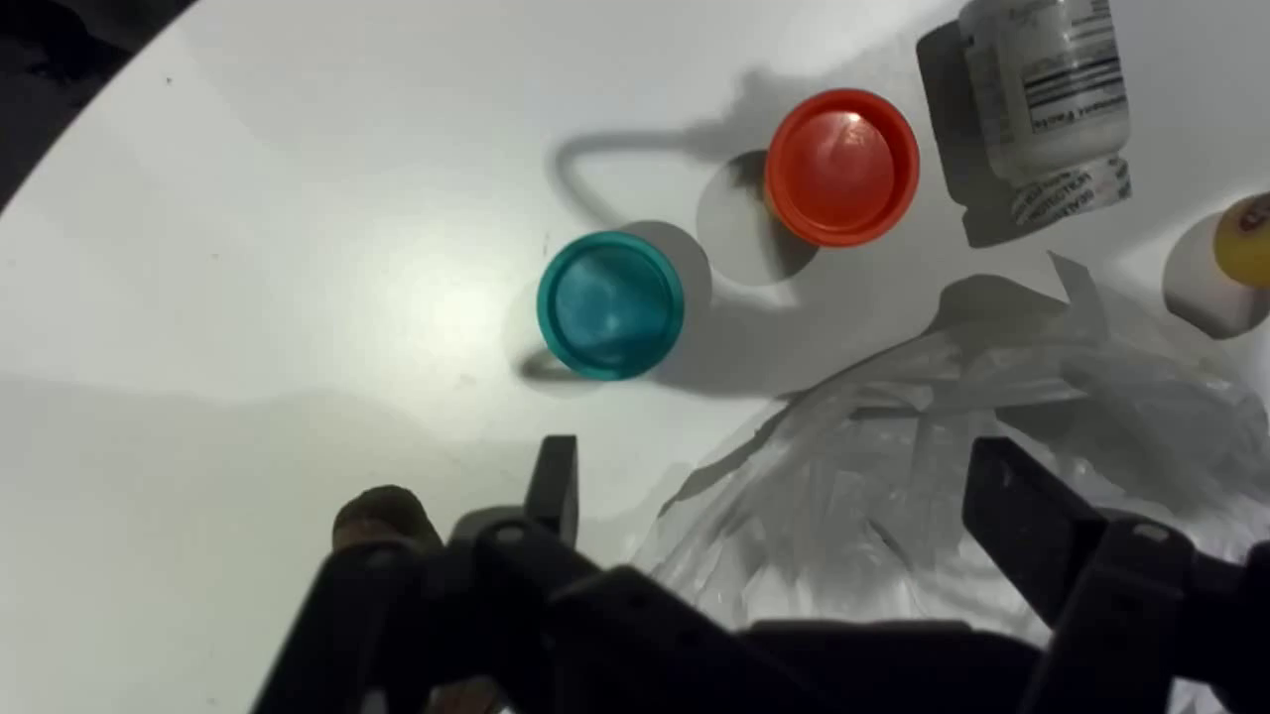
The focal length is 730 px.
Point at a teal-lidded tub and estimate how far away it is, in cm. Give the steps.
Pixel: (611, 305)
Endpoints: (536, 305), (685, 305)
Size in pixels = 685 - 536 = 149 px
True size ≈ 5.1 cm
Distance = focal length * true size / size in pixels = 730 * 5.1 / 149 = 25.0 cm
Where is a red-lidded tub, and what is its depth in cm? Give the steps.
Pixel: (841, 168)
Endpoints: (841, 89), (841, 247)
Size in pixels = 247 - 89 = 158 px
True size ≈ 5.2 cm
Distance = focal length * true size / size in pixels = 730 * 5.2 / 158 = 24.0 cm
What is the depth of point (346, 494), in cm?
31.8
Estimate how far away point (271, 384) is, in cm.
30.9
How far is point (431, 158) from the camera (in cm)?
29.4
